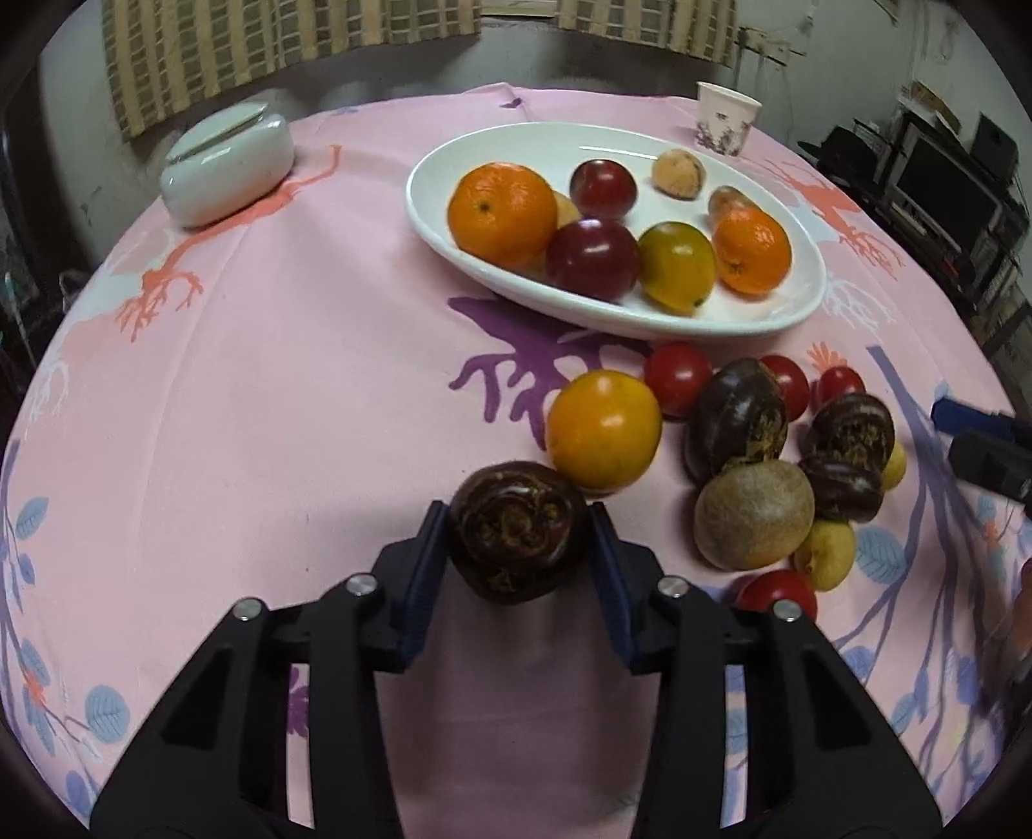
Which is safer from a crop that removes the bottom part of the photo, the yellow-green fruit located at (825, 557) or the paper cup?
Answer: the paper cup
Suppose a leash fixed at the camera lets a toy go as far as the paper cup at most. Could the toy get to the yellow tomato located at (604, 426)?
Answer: yes
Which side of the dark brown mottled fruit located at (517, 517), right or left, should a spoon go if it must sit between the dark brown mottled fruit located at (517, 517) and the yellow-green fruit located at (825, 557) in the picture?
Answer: right
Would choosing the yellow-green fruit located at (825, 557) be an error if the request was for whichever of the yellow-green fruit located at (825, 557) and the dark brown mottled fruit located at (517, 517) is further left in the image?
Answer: yes
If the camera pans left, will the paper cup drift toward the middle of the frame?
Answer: no
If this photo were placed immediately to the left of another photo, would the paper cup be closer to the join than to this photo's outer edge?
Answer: yes
